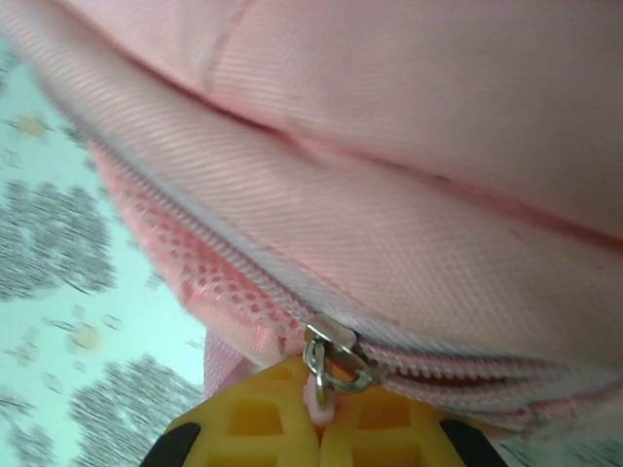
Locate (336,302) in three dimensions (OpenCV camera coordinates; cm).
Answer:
(0.5, 1.5, 8.5)

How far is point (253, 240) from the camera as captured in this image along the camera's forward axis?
0.10 m

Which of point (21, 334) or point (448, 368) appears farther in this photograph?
point (21, 334)

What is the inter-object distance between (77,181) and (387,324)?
0.478 feet

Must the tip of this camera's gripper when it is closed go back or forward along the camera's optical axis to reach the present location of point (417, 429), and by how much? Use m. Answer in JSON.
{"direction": "back", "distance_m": 0.033}

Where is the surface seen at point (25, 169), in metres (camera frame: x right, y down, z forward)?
(-0.127, -0.028, 0.165)

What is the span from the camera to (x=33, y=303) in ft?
0.51

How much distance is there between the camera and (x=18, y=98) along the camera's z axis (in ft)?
0.56

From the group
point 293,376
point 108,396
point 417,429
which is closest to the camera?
point 417,429

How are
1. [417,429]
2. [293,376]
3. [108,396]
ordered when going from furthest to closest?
[108,396] → [293,376] → [417,429]

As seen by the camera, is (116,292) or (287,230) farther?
(116,292)

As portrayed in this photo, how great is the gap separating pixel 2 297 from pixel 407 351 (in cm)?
17.0

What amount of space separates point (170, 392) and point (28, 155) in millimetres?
122

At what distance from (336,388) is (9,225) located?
16.7cm

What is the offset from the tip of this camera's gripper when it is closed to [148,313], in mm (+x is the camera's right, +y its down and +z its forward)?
(-64, -5, 51)

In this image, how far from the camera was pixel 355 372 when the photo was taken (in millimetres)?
80

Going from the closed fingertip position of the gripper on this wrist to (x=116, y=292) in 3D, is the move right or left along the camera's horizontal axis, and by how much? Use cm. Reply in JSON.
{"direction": "left", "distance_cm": 7.9}

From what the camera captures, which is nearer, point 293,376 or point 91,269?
point 293,376

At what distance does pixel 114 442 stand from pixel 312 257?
115 mm

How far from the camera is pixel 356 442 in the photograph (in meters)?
0.06

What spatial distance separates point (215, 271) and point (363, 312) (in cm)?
5.4

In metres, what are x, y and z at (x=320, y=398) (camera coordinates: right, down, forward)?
(0.001, 0.030, 0.069)

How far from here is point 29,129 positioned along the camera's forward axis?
168mm

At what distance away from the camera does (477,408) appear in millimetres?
80

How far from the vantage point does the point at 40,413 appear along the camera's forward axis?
14.7cm

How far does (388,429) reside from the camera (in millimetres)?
61

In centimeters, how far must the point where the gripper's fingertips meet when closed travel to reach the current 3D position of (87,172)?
13.2
